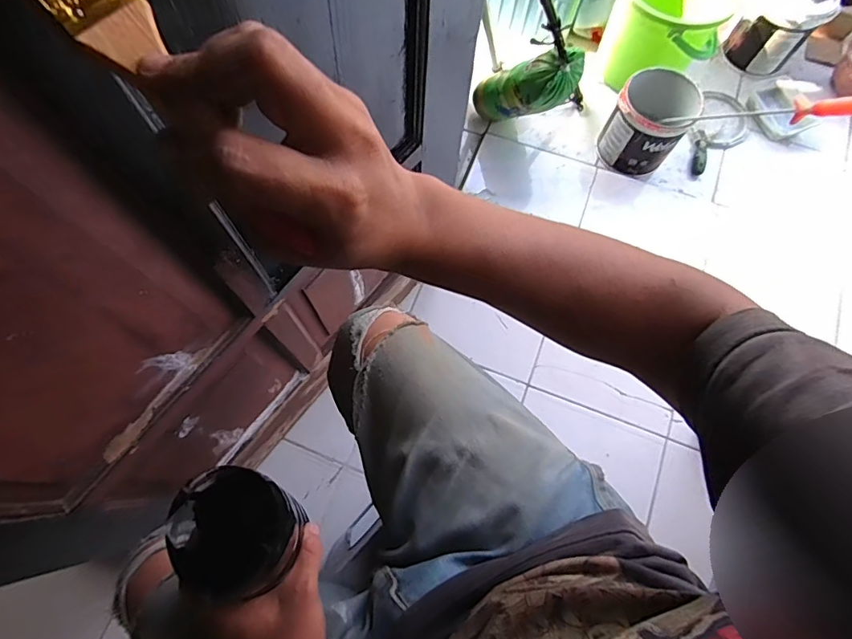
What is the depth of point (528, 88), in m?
1.073
